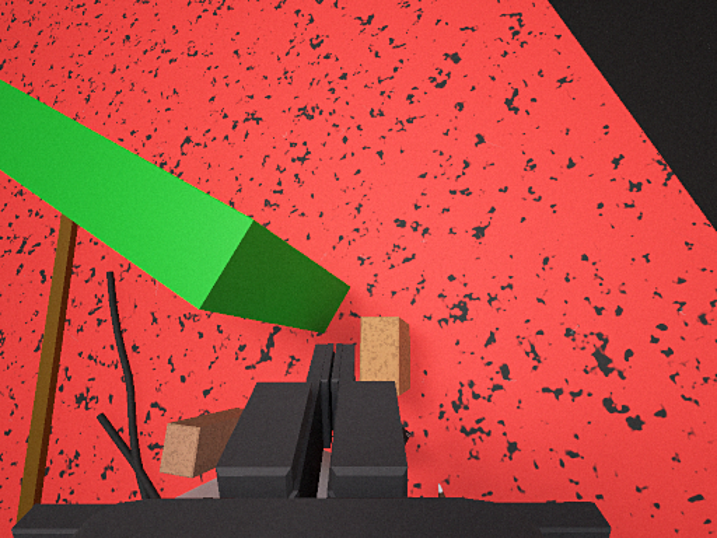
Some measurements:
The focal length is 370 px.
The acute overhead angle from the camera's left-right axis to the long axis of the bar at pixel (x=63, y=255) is 86 deg.
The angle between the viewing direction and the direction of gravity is 19 deg.
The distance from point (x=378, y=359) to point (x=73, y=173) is 16.7 centimeters.
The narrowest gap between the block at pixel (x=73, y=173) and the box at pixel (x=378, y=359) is 3.1 centimeters.
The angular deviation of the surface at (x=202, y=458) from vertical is 1 deg.
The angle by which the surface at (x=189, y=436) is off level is 2 deg.
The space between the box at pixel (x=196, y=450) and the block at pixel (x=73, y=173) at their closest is 6.7 centimeters.
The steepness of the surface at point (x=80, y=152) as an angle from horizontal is 0 deg.
